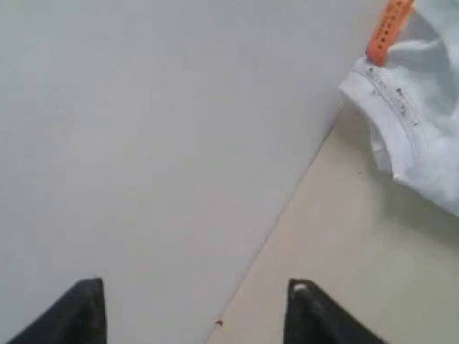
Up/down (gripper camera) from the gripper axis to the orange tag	Up.
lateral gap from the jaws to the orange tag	Right 0.151 m.
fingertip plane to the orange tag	0.259 m.
